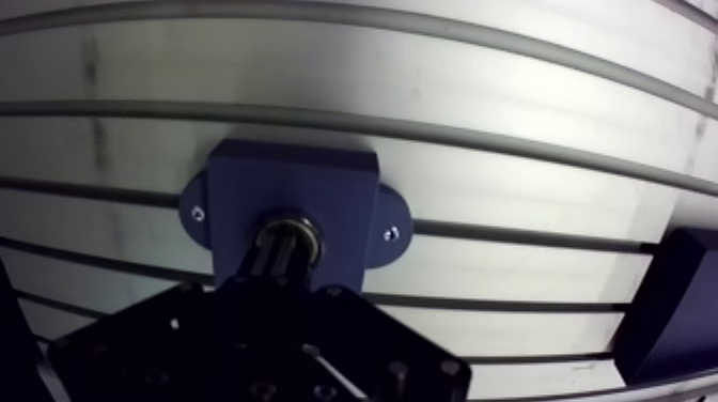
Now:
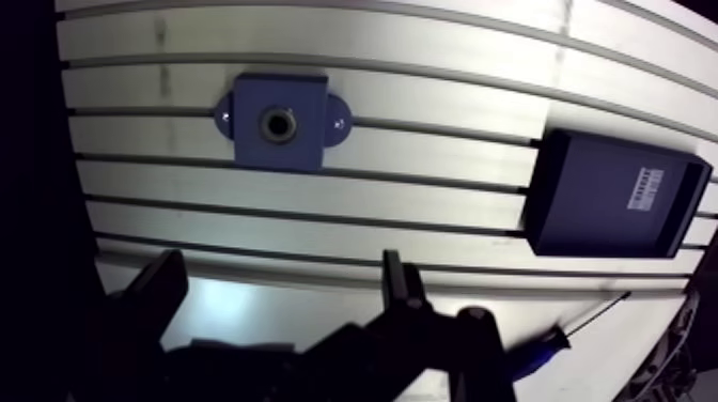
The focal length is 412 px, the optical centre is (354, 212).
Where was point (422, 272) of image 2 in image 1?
out of view
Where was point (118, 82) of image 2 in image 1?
[35, 142]
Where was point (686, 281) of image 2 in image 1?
out of view
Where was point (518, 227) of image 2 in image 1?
[607, 348]
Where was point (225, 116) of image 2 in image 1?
[197, 210]
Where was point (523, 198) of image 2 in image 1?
[620, 315]
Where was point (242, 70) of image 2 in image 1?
[223, 134]
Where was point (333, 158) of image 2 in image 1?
[377, 281]
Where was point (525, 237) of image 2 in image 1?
[612, 358]
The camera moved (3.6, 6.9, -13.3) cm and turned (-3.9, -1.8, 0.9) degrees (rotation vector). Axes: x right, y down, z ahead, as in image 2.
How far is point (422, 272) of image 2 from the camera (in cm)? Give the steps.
In image 1: out of view, so can't triangulate
Depth by eye ≈ 42.9 cm
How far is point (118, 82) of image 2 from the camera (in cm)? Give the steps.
In image 1: (35, 142)
Lens distortion: too large to triangulate
Depth by eye ≈ 32.2 cm
